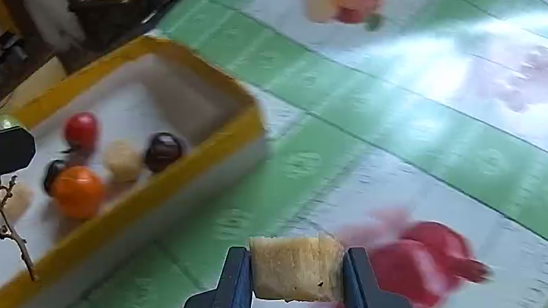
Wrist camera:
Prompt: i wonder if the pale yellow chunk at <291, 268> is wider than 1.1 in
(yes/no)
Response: No

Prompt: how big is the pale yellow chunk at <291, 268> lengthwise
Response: 1 in

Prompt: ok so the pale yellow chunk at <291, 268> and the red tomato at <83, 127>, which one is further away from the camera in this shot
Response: The red tomato

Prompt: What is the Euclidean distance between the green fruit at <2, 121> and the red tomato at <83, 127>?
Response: 5 in

